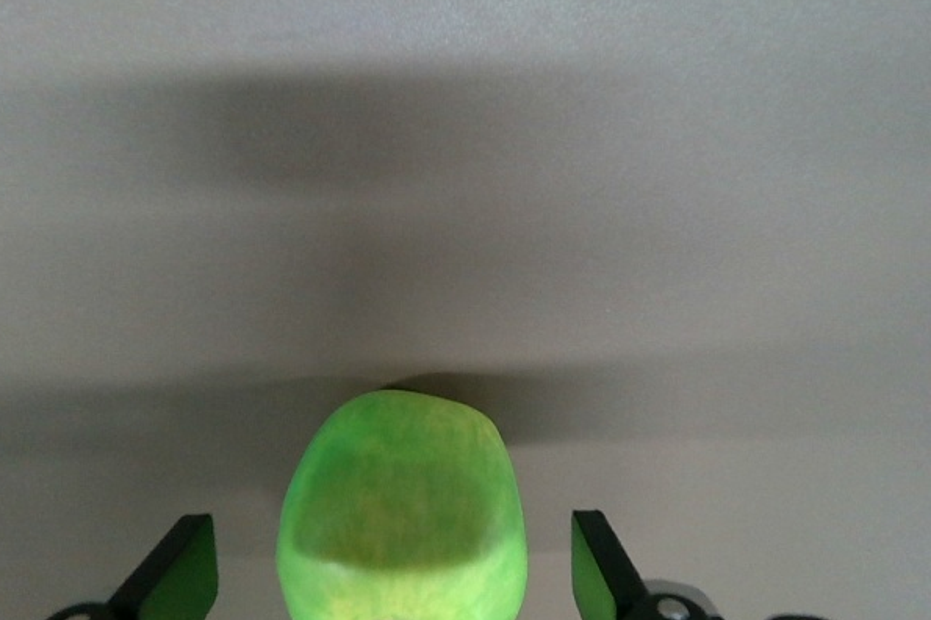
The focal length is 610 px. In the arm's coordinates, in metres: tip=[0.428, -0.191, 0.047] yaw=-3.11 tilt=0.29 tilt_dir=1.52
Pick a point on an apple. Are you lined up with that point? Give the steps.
Apple: at (404, 547)
Spot straight below the gripper: (393, 523)
Error right in the image ≈ 0.003 m
Error up in the image ≈ -0.002 m
Image right, in the arm's axes = (cos(yaw), sin(yaw)) = (cos(-3.11), sin(-3.11)) = (-1.000, -0.032)
Image up, in the arm's axes = (-sin(yaw), cos(yaw)) = (0.032, -1.000)
Move = error right × image right + error up × image up = 0.003 × (-1.000, -0.032) + (-0.002) × (0.032, -1.000) = (-0.003, 0.002) m
Target = tip + move = (0.428, -0.191) + (-0.003, 0.002) = (0.425, -0.189) m
Length of the move = √((-0.003)² + 0.002²) = 0.004 m
Lined up (within 0.02 m)? 0.004 < 0.02, so yes
